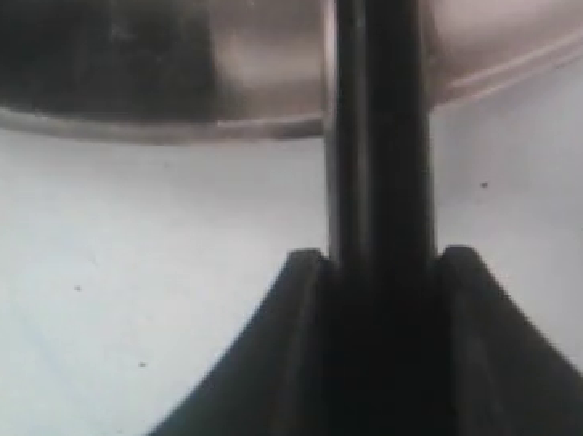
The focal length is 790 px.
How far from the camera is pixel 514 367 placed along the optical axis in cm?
8.3

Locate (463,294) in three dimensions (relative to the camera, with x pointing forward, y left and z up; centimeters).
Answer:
(10.1, -2.2, -1.0)

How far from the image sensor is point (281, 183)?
13.9 centimetres

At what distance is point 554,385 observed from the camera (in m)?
0.079

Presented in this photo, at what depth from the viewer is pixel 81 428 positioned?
0.498ft

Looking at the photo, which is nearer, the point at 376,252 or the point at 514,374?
the point at 514,374

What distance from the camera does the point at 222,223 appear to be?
14.1 centimetres

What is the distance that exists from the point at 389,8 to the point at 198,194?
0.049 m

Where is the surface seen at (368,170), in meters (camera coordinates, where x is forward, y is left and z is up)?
(0.112, -0.011, 0.007)

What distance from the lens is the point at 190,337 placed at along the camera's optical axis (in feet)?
0.480

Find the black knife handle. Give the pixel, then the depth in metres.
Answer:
[373, 76], 0.112 metres

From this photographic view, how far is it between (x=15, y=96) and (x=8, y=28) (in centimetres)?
1.1

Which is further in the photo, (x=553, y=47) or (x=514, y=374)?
(x=553, y=47)

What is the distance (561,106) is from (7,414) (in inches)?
4.43

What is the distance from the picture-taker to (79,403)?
151 mm

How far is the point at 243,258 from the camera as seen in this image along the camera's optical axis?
0.467 ft
